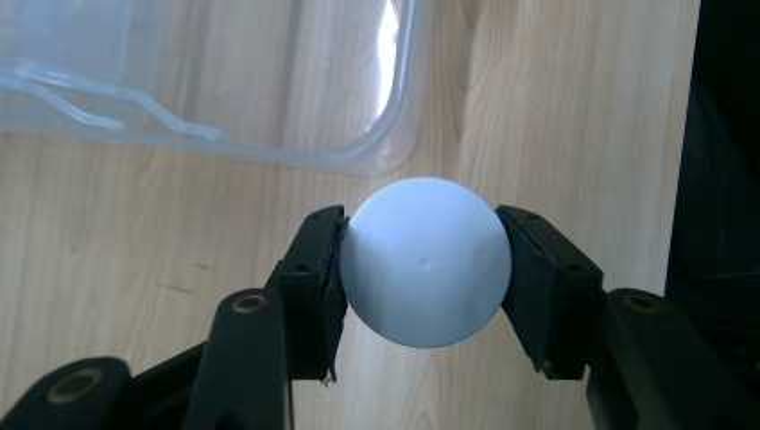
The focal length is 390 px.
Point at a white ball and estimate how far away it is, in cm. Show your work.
Position in the image: (425, 255)
Edges: (341, 262), (509, 262)
Span in the image = 509 - 341 = 168 px
True span ≈ 3.9 cm
Depth = focal length * true span / span in the image = 390 * 3.9 / 168 = 9.1 cm
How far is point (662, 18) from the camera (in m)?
0.227
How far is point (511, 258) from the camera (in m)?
0.093
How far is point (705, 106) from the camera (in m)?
0.305
